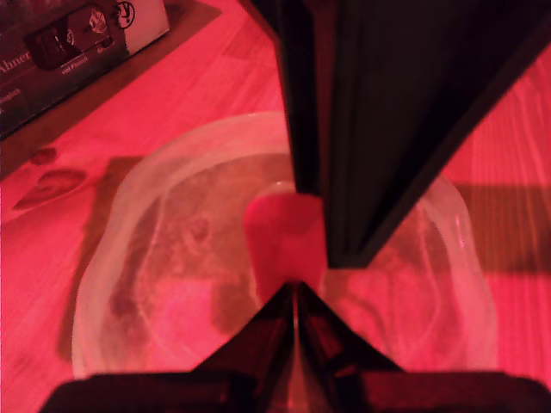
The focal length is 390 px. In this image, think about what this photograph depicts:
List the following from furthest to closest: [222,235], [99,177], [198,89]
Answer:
[198,89]
[99,177]
[222,235]

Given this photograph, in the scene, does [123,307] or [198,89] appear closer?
[123,307]

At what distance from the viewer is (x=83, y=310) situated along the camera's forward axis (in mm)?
181

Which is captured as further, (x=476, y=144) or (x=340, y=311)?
(x=476, y=144)

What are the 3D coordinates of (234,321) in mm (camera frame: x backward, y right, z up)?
(-179, -23, -50)

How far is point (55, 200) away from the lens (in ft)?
0.717

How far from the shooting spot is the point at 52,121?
0.256 m

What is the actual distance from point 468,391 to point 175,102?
0.851ft

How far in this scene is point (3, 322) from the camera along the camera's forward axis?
0.581 ft

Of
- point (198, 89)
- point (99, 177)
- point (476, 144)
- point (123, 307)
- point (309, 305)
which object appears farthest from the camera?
point (198, 89)

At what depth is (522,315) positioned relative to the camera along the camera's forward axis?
0.604 ft

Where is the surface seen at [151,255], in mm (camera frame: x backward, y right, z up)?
(-199, -68, -21)

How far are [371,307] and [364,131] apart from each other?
0.120 meters

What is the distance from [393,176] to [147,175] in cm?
17.3

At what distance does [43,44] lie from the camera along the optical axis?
23.7cm

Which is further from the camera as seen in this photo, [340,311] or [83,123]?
[83,123]

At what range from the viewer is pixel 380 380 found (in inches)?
2.19

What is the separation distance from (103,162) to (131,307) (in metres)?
0.100

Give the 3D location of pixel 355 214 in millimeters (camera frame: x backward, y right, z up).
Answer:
(-101, 18, 0)

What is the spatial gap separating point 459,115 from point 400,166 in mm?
18

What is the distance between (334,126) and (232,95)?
0.210m

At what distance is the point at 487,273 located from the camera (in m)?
0.196

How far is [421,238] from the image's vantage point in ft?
0.681
